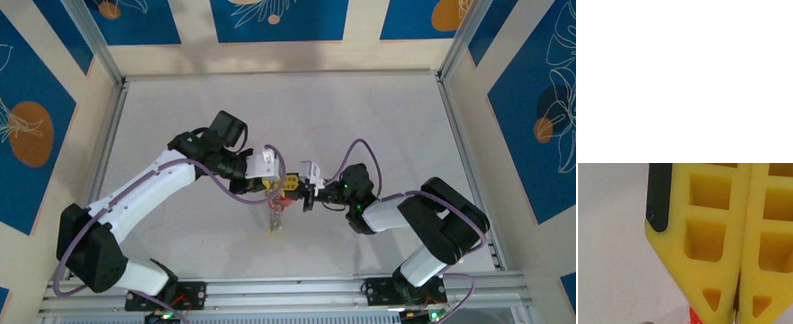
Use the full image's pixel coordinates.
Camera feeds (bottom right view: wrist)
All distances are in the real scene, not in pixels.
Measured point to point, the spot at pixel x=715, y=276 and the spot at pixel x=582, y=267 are 24.6 centimetres apart.
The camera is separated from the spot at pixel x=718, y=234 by 8.0 centimetres.
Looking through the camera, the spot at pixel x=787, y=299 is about 7.4 centimetres away.
